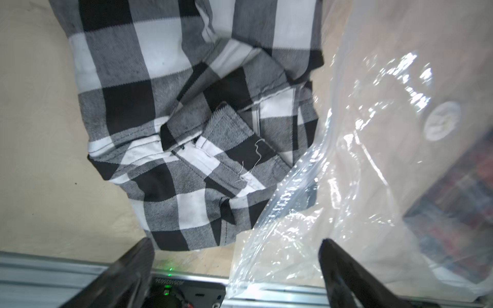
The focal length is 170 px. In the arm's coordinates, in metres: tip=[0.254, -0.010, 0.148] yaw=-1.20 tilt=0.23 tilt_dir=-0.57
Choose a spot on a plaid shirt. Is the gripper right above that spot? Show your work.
Plaid shirt: pixel (192, 74)
Going straight down, the gripper lands at: (225, 170)
Error right in the picture ≈ -0.025 m
Error up in the picture ≈ 0.089 m
Picture right, in the arm's axes = (cos(yaw), sin(yaw)) = (cos(-1.20), sin(-1.20)) = (0.362, -0.932)
Picture up, in the arm's axes = (-sin(yaw), cos(yaw)) = (0.932, 0.362)
Move = error right × picture right + error up × picture up = -0.025 × (0.362, -0.932) + 0.089 × (0.932, 0.362) = (0.074, 0.056) m
Goal = tip + move = (0.254, -0.010) + (0.074, 0.056) = (0.328, 0.046) m
Length of the move = √(0.074² + 0.056²) = 0.093 m
Lined up (within 0.02 m)? 0.093 ≥ 0.02, so no
